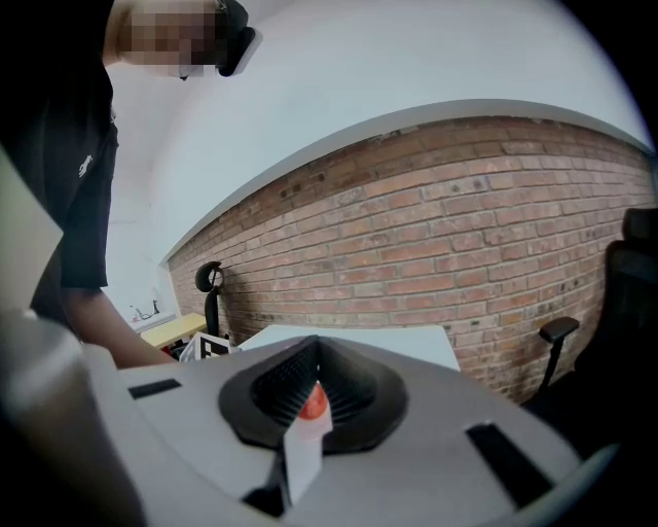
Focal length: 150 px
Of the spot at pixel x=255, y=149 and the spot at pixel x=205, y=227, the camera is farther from the spot at pixel x=205, y=227.
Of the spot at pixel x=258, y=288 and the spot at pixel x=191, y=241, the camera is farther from the spot at pixel x=191, y=241.
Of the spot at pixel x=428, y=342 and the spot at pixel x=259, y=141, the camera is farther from the spot at pixel x=259, y=141.
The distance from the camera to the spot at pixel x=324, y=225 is 592 mm.
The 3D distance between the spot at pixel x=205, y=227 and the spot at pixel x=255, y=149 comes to 801 mm.
